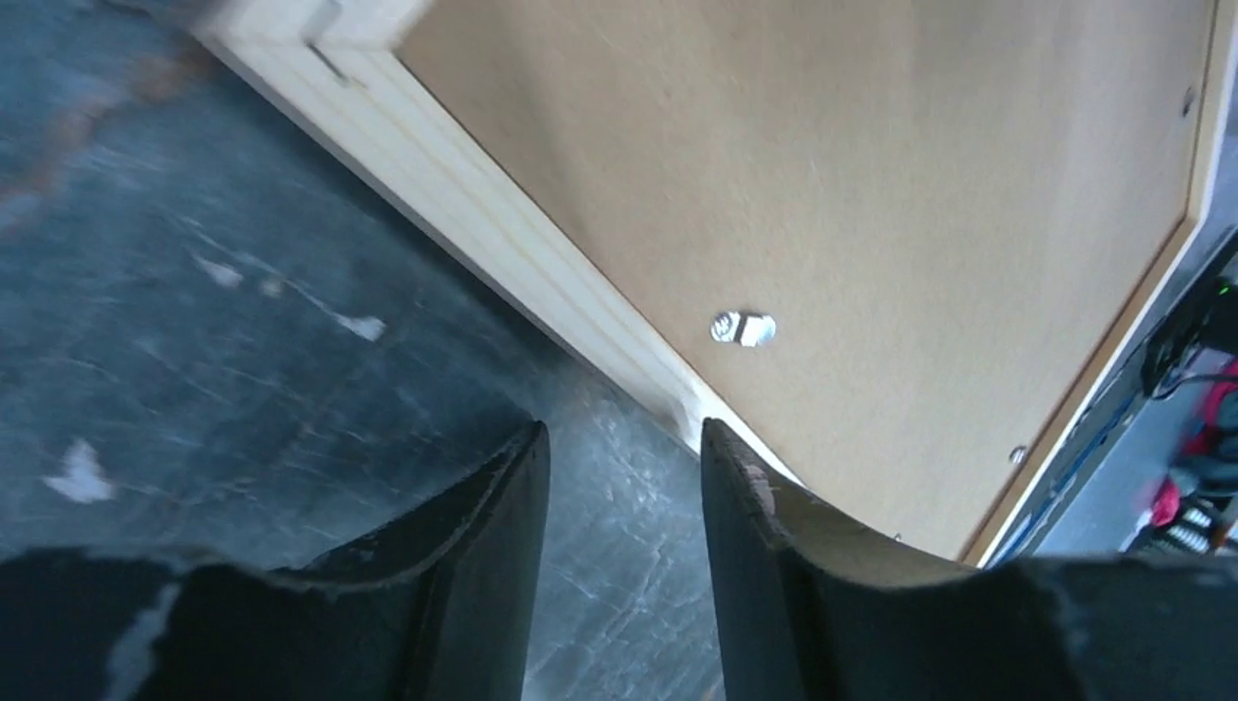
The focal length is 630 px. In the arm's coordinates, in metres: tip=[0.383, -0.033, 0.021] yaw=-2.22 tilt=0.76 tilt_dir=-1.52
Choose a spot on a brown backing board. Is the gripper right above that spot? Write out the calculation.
Brown backing board: pixel (888, 171)
Going straight down, the gripper lands at: (589, 408)
Offset right in the picture ≈ 0.103 m
Offset up in the picture ≈ 0.049 m
Picture right, in the arm's axes = (cos(yaw), sin(yaw)) = (cos(-2.22), sin(-2.22)) = (-0.605, -0.797)
Picture up, in the arm's axes = (-sin(yaw), cos(yaw)) = (0.797, -0.605)
Move = offset right × picture right + offset up × picture up = 0.103 × (-0.605, -0.797) + 0.049 × (0.797, -0.605) = (-0.023, -0.112) m
New position = tip + move = (0.383, -0.033) + (-0.023, -0.112) = (0.360, -0.145) m
Distance to move = √((-0.023)² + (-0.112)²) = 0.114 m
Lined up (within 0.02 m)? 0.114 ≥ 0.02, so no
